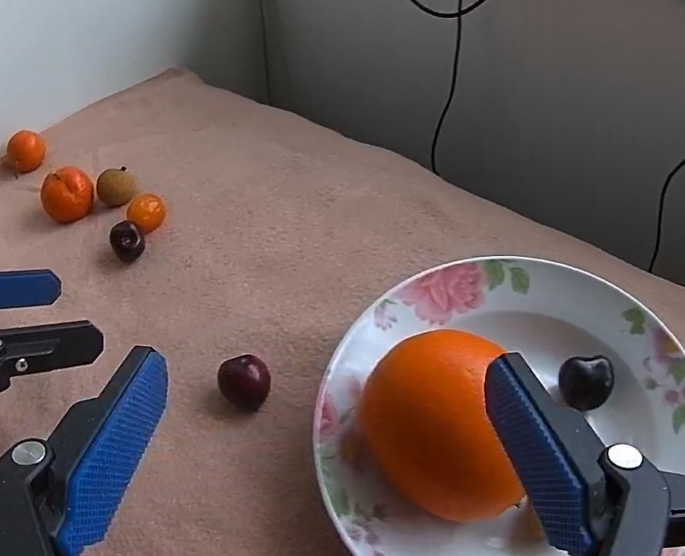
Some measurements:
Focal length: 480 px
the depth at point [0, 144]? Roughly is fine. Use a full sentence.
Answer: Relative to the camera, point [0, 144] sits at a depth of 14 inches.
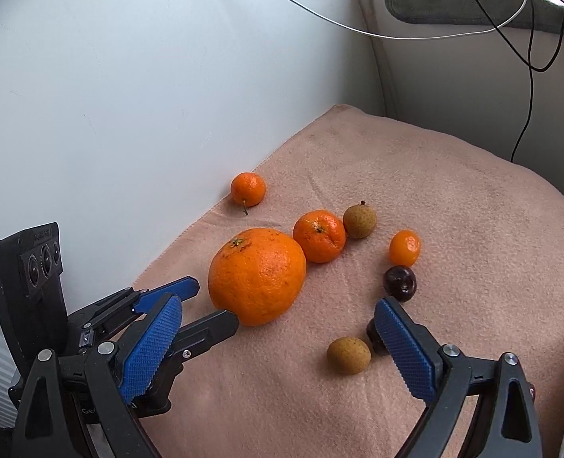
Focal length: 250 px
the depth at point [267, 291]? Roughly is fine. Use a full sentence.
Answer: Relative to the camera, point [267, 291] sits at a depth of 6 inches.
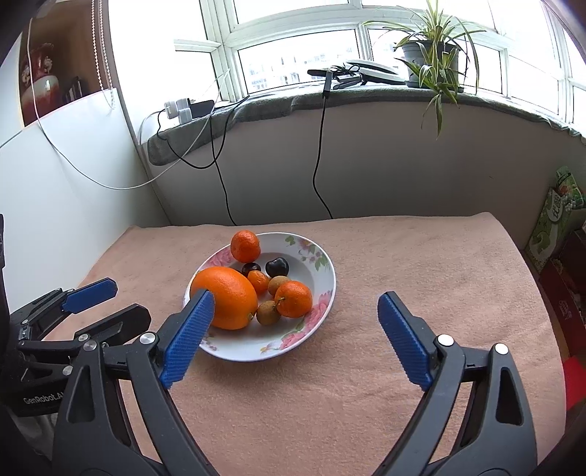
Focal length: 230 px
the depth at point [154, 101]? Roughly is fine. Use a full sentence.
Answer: Relative to the camera, point [154, 101] sits at a depth of 21 inches.
